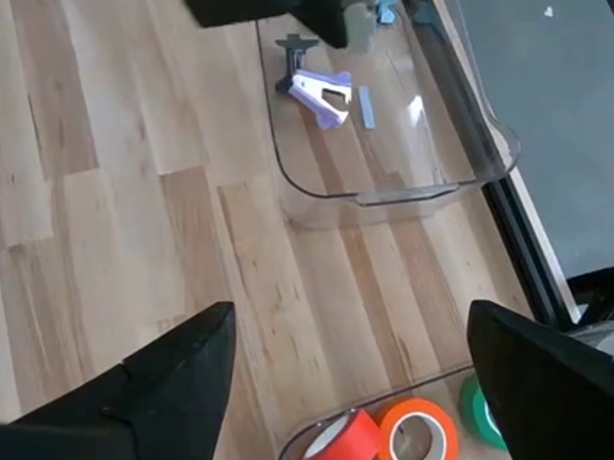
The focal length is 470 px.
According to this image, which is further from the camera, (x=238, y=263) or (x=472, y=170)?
(x=472, y=170)

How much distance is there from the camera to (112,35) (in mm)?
430

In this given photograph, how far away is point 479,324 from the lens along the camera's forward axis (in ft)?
0.33

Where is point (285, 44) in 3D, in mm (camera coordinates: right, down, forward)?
(-19, -164, 419)

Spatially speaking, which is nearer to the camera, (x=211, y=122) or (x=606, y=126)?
(x=211, y=122)

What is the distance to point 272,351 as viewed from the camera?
0.37 m

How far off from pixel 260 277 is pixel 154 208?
10.5 centimetres

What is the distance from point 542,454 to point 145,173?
373 mm

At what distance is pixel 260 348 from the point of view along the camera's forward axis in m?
0.37

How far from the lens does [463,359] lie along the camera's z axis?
38.4cm

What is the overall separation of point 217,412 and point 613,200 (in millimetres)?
1666

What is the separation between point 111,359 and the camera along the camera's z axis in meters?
0.35

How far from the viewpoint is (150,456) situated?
0.06 meters

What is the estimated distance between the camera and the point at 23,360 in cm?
34.4

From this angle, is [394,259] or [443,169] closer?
[394,259]

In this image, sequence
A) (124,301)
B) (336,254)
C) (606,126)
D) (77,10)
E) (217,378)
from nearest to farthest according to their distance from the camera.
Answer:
(217,378) → (124,301) → (336,254) → (77,10) → (606,126)

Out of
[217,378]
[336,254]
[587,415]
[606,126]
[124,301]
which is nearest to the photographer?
[587,415]

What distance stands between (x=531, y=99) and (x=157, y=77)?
1407 mm

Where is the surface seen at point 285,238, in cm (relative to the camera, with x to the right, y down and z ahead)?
(-1.8, 0.7, 39.5)

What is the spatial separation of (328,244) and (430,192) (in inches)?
4.60

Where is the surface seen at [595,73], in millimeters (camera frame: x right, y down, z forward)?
(980, -532, 1575)

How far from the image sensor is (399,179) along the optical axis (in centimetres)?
42.4
